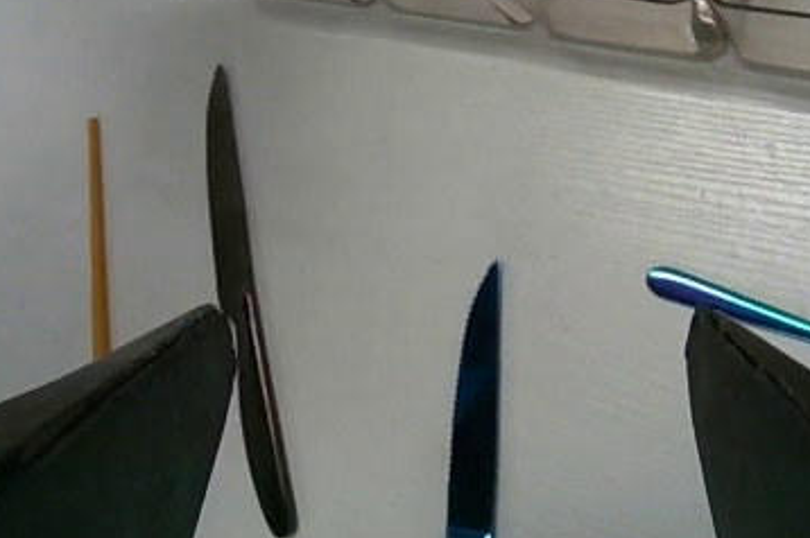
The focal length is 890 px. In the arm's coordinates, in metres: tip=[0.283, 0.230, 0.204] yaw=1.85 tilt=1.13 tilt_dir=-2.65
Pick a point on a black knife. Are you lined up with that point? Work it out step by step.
Black knife: at (220, 145)
Going straight down, the gripper lands at: (692, 375)
Gap right in the image ~ -0.214 m
Gap up in the image ~ 0.108 m
Image right, in the arm's axes = (cos(yaw), sin(yaw)) = (cos(1.85), sin(1.85)) = (-0.276, 0.961)
Image up, in the arm's axes = (-sin(yaw), cos(yaw)) = (-0.961, -0.276)
Move = gap right * image right + gap up * image up = -0.214 * (-0.276, 0.961) + 0.108 * (-0.961, -0.276) = (-0.045, -0.235) m
Goal = tip + move = (0.283, 0.230) + (-0.045, -0.235) = (0.238, -0.005) m
Distance to move = sqrt((-0.045)**2 + (-0.235)**2) = 0.239 m
Lined up (within 0.02 m)? 0.239 >= 0.02, so no
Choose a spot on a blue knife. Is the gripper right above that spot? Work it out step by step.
Blue knife: at (478, 387)
Going straight down, the gripper lands at: (692, 375)
Gap right in the image ~ -0.083 m
Gap up in the image ~ -0.004 m
Image right, in the arm's axes = (cos(yaw), sin(yaw)) = (cos(1.85), sin(1.85)) = (-0.276, 0.961)
Image up, in the arm's axes = (-sin(yaw), cos(yaw)) = (-0.961, -0.276)
Move = gap right * image right + gap up * image up = -0.083 * (-0.276, 0.961) + (-0.004) * (-0.961, -0.276) = (0.027, -0.079) m
Goal = tip + move = (0.283, 0.230) + (0.027, -0.079) = (0.310, 0.151) m
Distance to move = sqrt(0.027**2 + (-0.079)**2) = 0.083 m
Lined up (within 0.02 m)? 0.083 >= 0.02, so no
